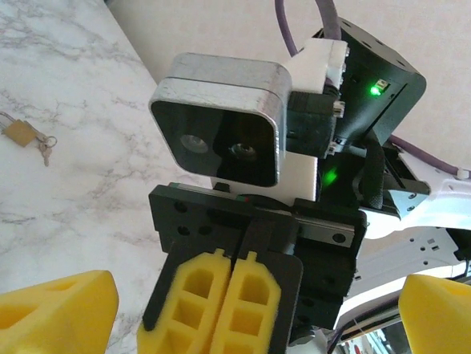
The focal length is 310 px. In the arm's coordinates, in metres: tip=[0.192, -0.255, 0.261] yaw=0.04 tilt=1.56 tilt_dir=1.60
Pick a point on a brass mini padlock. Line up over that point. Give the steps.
Brass mini padlock: pixel (20, 132)
Where the gripper would land: (167, 335)
Offset right in the picture ~ -0.124 m
Offset up in the picture ~ 0.257 m
Picture right, in the arm's axes = (cos(yaw), sin(yaw)) = (cos(0.04), sin(0.04)) = (0.999, 0.040)
Picture up, in the arm's axes = (-sin(yaw), cos(yaw)) = (-0.040, 0.999)
Move = offset right * picture right + offset up * picture up = -0.124 * (0.999, 0.040) + 0.257 * (-0.040, 0.999) = (-0.134, 0.252) m
New position = tip + move = (0.192, -0.255) + (-0.134, 0.252) = (0.058, -0.003) m
Length of the move = sqrt((-0.134)**2 + 0.252**2) = 0.285 m
Lined up to begin with (within 0.02 m)? 0.285 >= 0.02, so no
